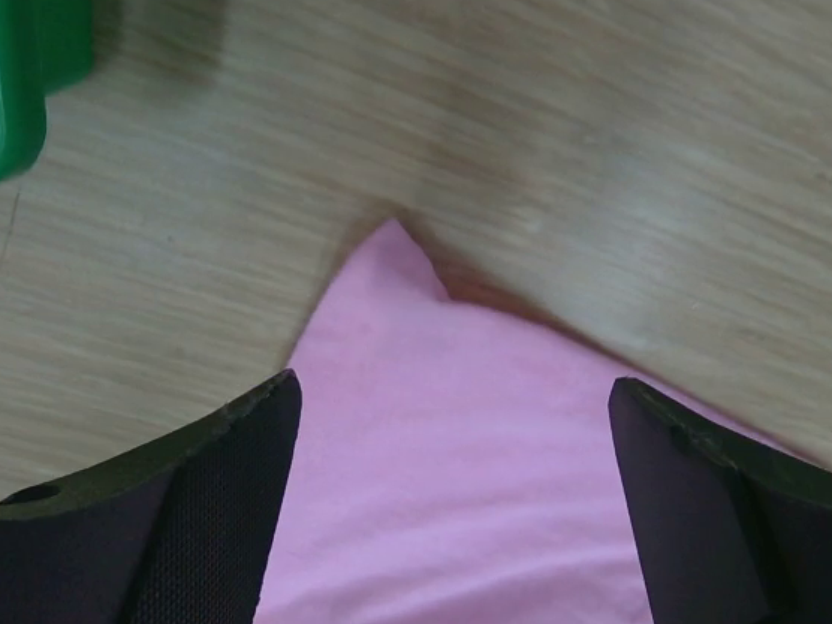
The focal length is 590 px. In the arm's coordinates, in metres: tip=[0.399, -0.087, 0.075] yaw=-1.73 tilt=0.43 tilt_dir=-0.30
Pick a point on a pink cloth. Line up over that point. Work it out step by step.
Pink cloth: at (452, 537)
Spot straight below the gripper: (449, 292)
Offset right in the image ~ -0.001 m
Offset up in the image ~ -0.122 m
Image right, in the arm's axes = (cos(yaw), sin(yaw)) = (cos(-1.73), sin(-1.73)) = (-0.159, -0.987)
Image up, in the arm's axes = (-sin(yaw), cos(yaw)) = (0.987, -0.159)
Move = offset right * image right + offset up * image up = -0.001 * (-0.159, -0.987) + (-0.122) * (0.987, -0.159) = (-0.120, 0.020) m
Goal = tip + move = (0.399, -0.087) + (-0.120, 0.020) = (0.279, -0.067) m
Distance to move = sqrt((-0.120)**2 + 0.020**2) = 0.122 m
Lined up before the move (within 0.02 m)? 0.122 >= 0.02, so no
